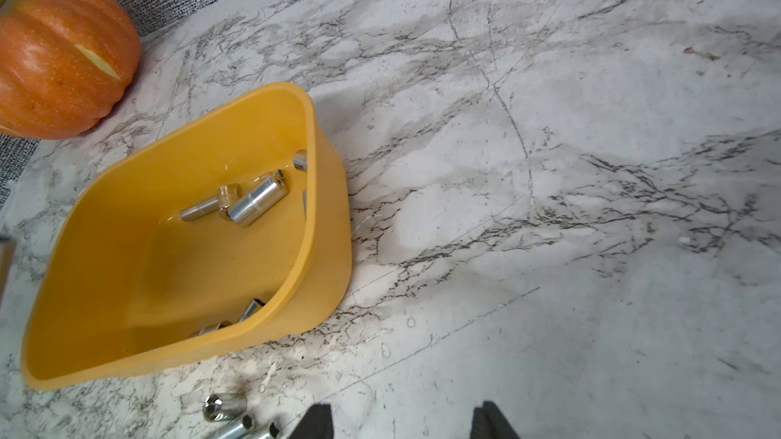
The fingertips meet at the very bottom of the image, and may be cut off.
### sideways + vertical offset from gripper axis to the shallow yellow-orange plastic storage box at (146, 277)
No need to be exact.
left: 237 mm / down: 77 mm

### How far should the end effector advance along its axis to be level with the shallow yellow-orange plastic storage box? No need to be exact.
~191 mm

